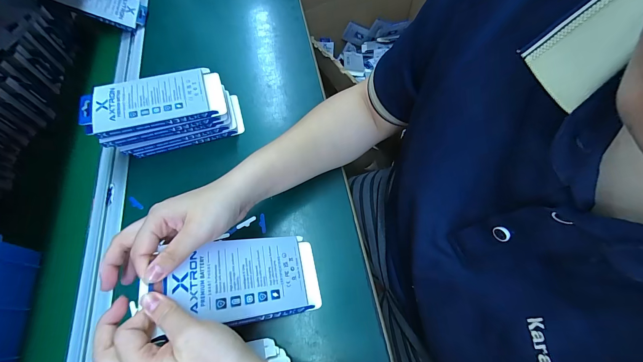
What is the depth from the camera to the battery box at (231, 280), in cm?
29.6
